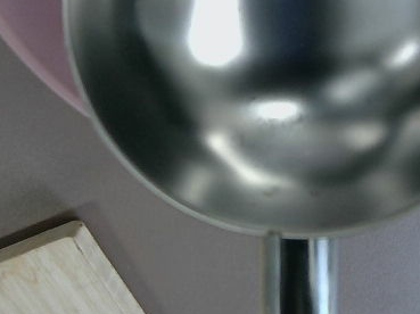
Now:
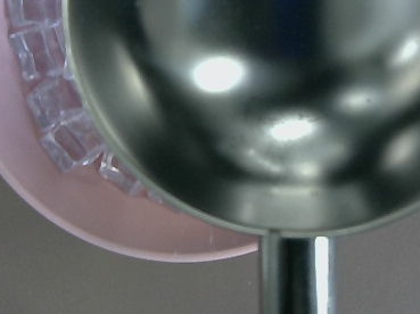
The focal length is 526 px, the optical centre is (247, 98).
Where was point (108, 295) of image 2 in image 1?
[117, 166]
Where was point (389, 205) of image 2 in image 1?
on the gripper
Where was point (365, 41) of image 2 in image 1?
moved
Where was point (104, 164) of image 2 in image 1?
hidden
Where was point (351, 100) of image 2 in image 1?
moved
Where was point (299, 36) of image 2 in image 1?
moved
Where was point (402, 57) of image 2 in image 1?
moved
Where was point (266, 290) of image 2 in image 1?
on the gripper
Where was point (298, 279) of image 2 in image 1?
on the gripper
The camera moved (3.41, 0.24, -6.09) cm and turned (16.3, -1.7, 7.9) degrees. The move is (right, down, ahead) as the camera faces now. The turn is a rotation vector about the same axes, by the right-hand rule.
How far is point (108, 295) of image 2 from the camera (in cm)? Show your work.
In image 1: (117, 166)
Lens distortion: small
Corrected for the turn = (117, 166) rotated by (-16.3, 1.7, -7.9) degrees = (145, 345)
Parallax in y = 345 - 295 = 50 px
Pixels from centre = 345 - 98 = 247 px
Depth = (focal length * move down - pixels from centre * move ahead) / parallax = (526 * 0.24 - 247 * (-6.09)) / 50 = (126.24 - (-1504.23)) / 50 = 1630.47 / 50 = 32.6 cm
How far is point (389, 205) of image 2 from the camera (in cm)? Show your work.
In image 1: it moves with the camera, so can't triangulate
Depth by eye: about 11.2 cm
